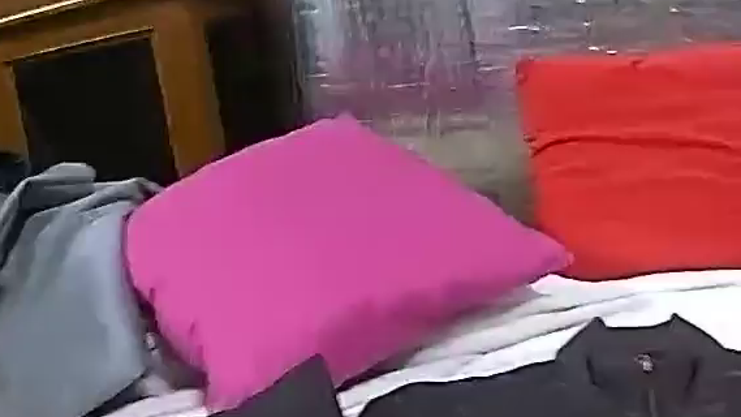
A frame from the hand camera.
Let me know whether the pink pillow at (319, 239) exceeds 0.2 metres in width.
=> Yep
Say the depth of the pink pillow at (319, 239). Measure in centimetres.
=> 81 centimetres
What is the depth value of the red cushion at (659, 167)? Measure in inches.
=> 41 inches
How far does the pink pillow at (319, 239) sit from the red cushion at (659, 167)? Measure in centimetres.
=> 57 centimetres
